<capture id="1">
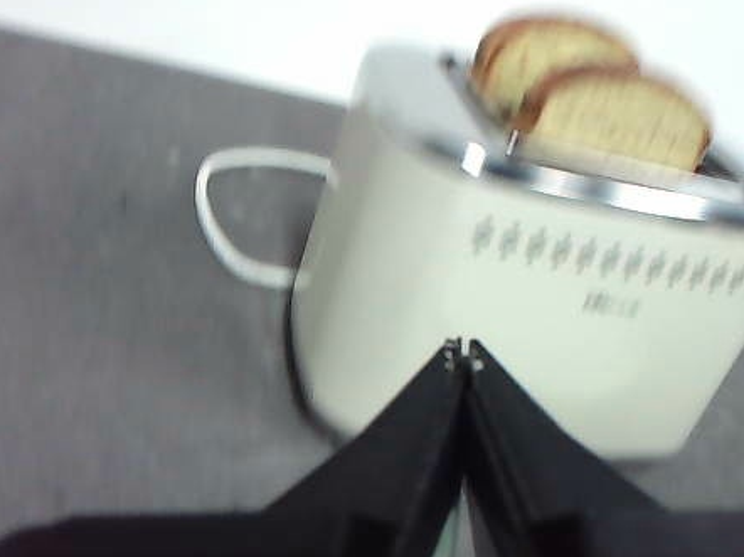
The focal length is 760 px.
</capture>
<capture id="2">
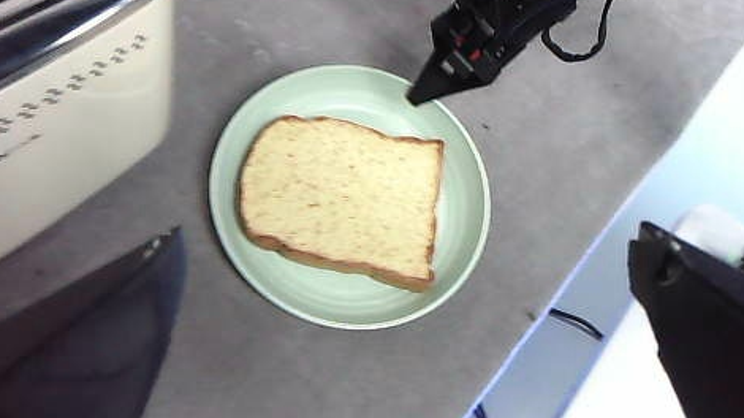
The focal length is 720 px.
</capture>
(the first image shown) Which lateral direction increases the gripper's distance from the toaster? left
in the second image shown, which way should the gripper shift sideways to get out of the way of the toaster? right
